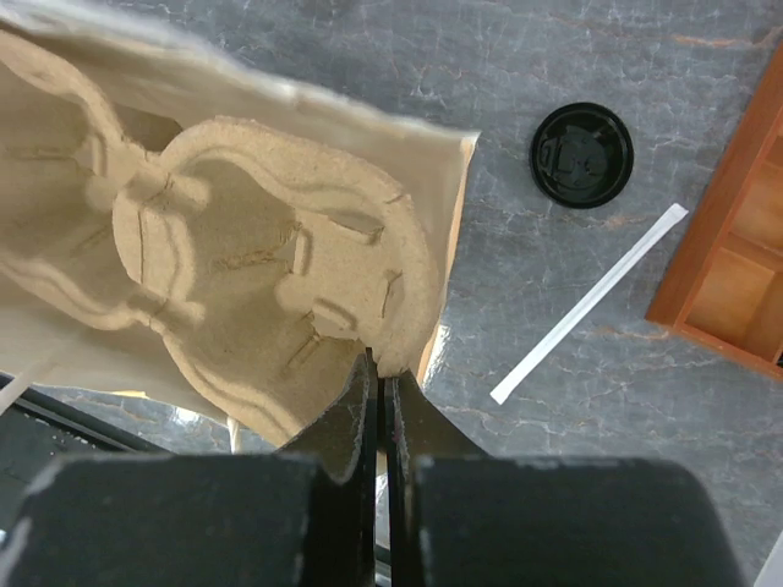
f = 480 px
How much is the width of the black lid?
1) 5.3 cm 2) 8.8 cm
2
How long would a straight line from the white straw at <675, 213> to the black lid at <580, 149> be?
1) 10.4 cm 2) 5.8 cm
1
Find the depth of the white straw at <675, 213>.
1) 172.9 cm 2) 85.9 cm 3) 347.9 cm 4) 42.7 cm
4
